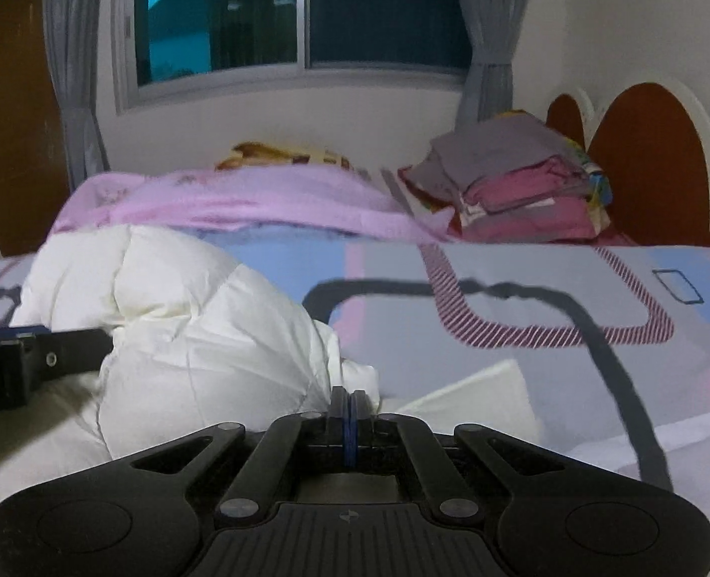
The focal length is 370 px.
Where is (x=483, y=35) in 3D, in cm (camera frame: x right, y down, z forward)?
(55.0, -108.6, 126.4)

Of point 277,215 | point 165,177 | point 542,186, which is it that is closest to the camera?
point 277,215

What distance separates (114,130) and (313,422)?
1.906m

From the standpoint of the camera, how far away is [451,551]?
0.043m

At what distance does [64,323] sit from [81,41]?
1821mm

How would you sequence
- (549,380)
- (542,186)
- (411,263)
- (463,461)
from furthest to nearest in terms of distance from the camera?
(542,186) → (411,263) → (549,380) → (463,461)

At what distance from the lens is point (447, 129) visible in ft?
5.121

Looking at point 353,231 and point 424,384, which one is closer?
point 424,384

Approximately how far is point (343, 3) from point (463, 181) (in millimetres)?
997

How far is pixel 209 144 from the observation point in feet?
4.946

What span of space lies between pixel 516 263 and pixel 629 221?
3.339ft

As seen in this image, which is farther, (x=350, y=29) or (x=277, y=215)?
(x=350, y=29)

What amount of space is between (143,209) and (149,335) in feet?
1.616

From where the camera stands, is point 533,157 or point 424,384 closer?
point 424,384

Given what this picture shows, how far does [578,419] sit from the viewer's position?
197mm

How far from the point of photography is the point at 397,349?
0.254 meters

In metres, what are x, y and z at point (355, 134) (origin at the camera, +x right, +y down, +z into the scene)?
(0.006, -0.676, 1.547)

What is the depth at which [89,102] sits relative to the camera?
125.7cm

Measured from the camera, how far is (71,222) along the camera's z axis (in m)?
0.477

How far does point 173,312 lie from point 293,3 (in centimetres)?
171.5

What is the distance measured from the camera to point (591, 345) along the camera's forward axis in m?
0.253

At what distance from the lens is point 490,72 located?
1.356 meters

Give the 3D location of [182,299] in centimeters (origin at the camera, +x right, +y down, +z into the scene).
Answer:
(-6.5, 0.3, 13.0)
